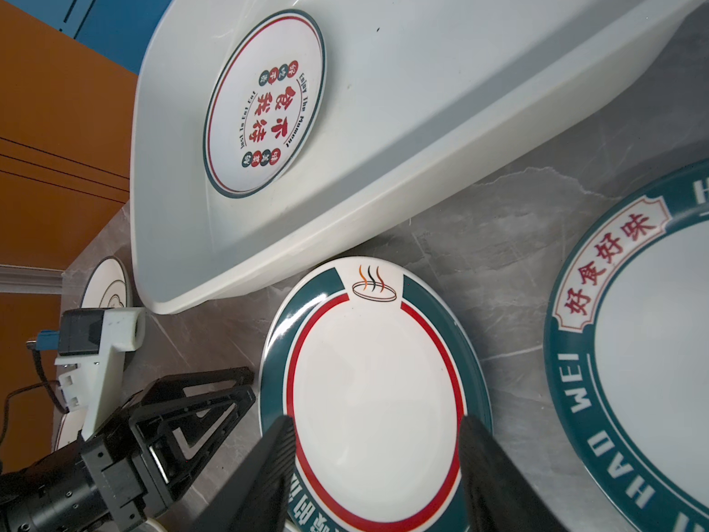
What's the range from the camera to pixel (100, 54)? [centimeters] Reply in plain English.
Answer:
From where the picture was taken, pixel (100, 54) is about 38.0 centimeters away.
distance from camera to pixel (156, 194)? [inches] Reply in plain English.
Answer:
Pixel (156, 194) is at a depth of 13.7 inches.
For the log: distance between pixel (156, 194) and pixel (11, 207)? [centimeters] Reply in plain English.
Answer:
Going straight from pixel (156, 194) to pixel (11, 207) covers 43.2 centimeters.
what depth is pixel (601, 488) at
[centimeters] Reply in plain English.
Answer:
The camera is separated from pixel (601, 488) by 14.3 centimeters.
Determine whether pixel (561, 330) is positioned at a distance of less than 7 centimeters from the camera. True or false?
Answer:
false
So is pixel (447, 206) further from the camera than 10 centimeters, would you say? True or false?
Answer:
true
